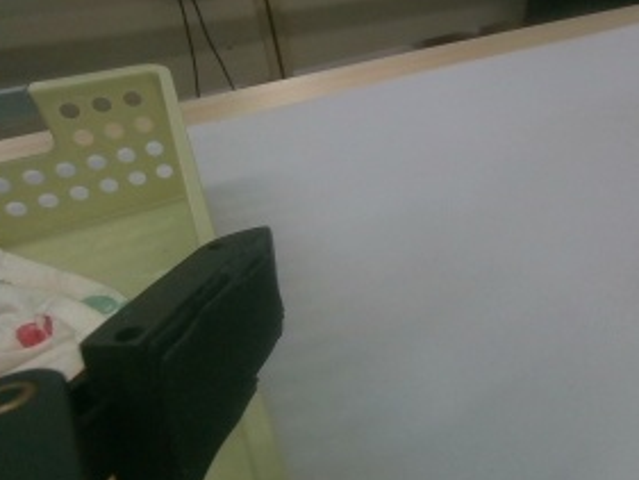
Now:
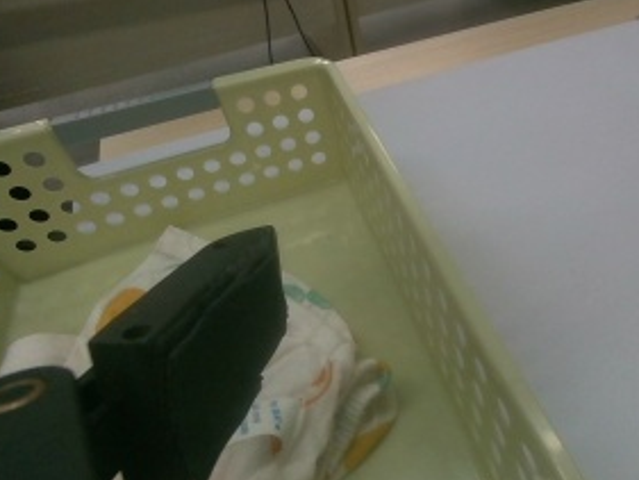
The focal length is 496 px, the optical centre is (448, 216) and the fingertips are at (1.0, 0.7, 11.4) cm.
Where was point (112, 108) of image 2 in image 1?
out of view
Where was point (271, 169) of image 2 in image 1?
[108, 182]
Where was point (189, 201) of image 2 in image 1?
[8, 216]
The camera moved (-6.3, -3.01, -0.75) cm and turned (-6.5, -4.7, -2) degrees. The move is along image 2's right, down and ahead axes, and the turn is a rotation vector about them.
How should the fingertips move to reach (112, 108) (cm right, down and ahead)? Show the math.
Match in image 1: out of view, so can't triangulate
Depth by eye ≈ 25.4 cm
Right of the camera ≈ -17.4 cm
Down from the camera ≈ -5.6 cm
Offset = (right, down, depth) − fingertips = (-17.4, -5.6, 25.4) − (1.0, 0.7, 11.4) = (-18.4, -6.3, 14.0) cm
Would closing now pinch that exact spot? no
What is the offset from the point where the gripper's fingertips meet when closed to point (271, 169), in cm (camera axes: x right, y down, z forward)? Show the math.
Match in image 1: (108, 182)
Lens distortion: small
Without the rotation = (108, 182) rotated by (6.5, 4.7, 2) degrees = (162, 117)
Shift in x = 162 − 271 = -109 px
Pixels from centre = 162 − 448 = -286 px
Depth = (focal length × move right − pixels from centre × move ahead) / shift = (496 × (-6.3) − (-286) × (-0.75)) / (-109) = (-3124.8 − 214.5) / (-109) = -3339.3 / (-109) = 30.6 cm
Right of the camera = (x − centre x) × depth / focal length = (271 − 448) × 30.6 / 496 = -10.9 cm
Down from the camera = (y − centre y) × depth / focal length = (169 − 216) × 30.6 / 496 = -2.9 cm
Offset = (right, down, depth) − fingertips = (-10.9, -2.9, 30.6) − (1.0, 0.7, 11.4) = (-11.9, -3.6, 19.2) cm
Would closing now pinch that exact spot? no
